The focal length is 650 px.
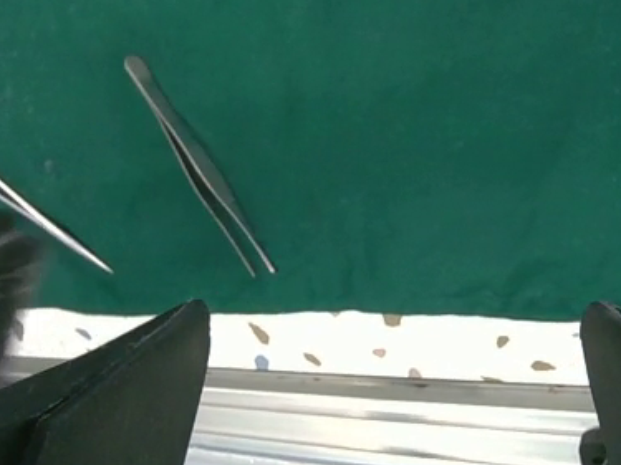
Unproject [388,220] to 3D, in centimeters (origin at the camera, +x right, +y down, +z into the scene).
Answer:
(4.0, -0.6, 33.3)

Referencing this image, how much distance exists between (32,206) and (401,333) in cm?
27.0

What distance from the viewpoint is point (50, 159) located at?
1.436 feet

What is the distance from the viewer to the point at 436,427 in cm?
39.5

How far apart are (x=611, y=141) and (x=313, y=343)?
225 mm

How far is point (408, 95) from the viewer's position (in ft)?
0.96

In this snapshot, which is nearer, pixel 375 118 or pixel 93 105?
pixel 375 118

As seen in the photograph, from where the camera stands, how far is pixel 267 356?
440mm

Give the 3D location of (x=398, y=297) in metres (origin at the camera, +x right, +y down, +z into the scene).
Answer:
(0.048, 0.035, 0.353)

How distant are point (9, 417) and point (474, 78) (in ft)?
0.77

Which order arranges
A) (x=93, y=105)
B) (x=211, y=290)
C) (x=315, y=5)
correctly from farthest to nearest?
(x=211, y=290)
(x=93, y=105)
(x=315, y=5)

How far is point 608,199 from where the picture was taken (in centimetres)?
27.0

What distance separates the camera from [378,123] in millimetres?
308

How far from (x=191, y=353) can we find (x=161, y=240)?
0.956 feet

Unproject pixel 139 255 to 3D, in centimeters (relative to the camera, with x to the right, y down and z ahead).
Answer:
(-11.0, 1.5, 44.2)

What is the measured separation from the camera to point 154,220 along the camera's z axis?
1.372 feet

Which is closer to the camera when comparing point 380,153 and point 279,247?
point 380,153

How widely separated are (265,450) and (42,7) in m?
0.33

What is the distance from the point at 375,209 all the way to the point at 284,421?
0.20 metres

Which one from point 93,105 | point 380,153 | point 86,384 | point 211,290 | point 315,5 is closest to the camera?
point 86,384

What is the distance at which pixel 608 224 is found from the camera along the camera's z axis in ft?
0.90

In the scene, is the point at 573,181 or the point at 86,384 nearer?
the point at 86,384

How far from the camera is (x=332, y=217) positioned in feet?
1.15
